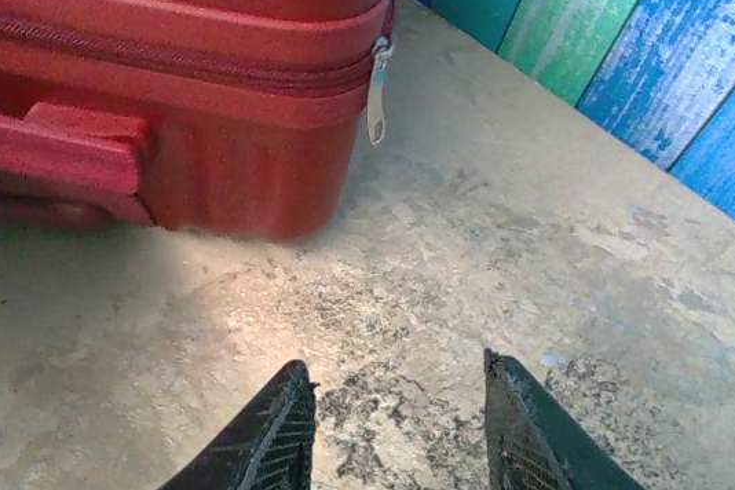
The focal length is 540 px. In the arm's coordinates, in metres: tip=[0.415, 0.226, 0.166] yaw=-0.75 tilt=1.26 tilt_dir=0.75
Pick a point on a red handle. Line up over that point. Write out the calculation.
Red handle: at (48, 150)
Where the gripper would land: below the image
Error right in the image ≈ -0.123 m
Error up in the image ≈ 0.111 m
Image right, in the arm's axes = (cos(yaw), sin(yaw)) = (cos(-0.75), sin(-0.75)) = (0.732, -0.682)
Image up, in the arm's axes = (-sin(yaw), cos(yaw)) = (0.682, 0.732)
Move = error right · image right + error up · image up = -0.123 · (0.732, -0.682) + 0.111 · (0.682, 0.732) = (-0.014, 0.165) m
Target = tip + move = (0.415, 0.226) + (-0.014, 0.165) = (0.401, 0.391) m
Length of the move = √((-0.014)² + 0.165²) = 0.166 m
Lined up to begin with (within 0.02 m)? 0.166 ≥ 0.02, so no
